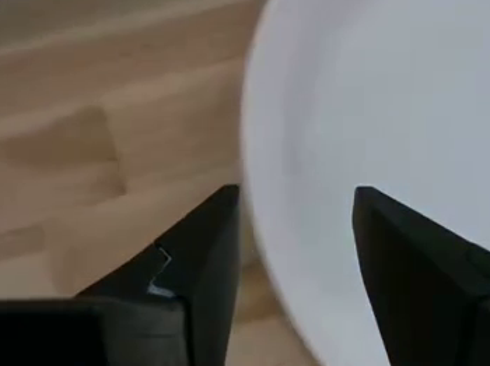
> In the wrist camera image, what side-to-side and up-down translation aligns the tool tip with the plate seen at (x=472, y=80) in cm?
9.5 right, 0.1 up
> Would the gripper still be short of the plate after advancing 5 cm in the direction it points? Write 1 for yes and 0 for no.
1
